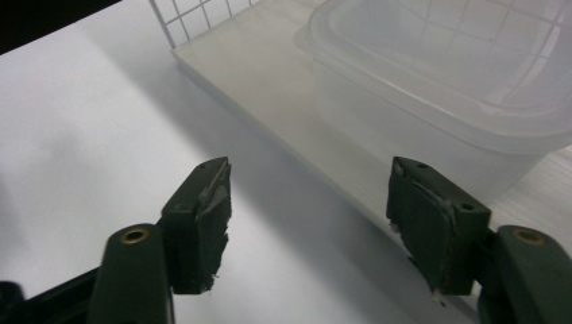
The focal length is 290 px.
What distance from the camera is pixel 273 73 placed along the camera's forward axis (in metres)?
0.227

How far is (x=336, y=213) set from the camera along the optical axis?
174 mm

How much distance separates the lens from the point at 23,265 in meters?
0.179

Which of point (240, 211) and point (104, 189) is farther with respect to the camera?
point (104, 189)

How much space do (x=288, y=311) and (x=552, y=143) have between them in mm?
131

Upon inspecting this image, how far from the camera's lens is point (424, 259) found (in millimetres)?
83

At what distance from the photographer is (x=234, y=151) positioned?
0.209 m

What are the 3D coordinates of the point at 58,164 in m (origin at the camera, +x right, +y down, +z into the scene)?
(-0.173, 0.002, 0.221)

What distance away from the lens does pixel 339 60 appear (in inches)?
5.18

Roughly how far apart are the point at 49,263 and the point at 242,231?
120mm

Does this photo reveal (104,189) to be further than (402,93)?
Yes

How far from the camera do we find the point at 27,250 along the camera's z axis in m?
0.184

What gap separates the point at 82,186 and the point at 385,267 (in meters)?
0.207

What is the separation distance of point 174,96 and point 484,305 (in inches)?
9.71

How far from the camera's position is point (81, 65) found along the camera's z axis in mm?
291

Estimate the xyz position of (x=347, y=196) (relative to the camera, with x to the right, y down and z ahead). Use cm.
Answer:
(3.5, 2.0, 16.6)

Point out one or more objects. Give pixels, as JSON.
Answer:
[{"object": "clear plastic lidded container", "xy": [437, 87]}]

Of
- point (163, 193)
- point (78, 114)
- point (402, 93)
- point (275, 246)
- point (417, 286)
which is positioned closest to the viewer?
point (402, 93)
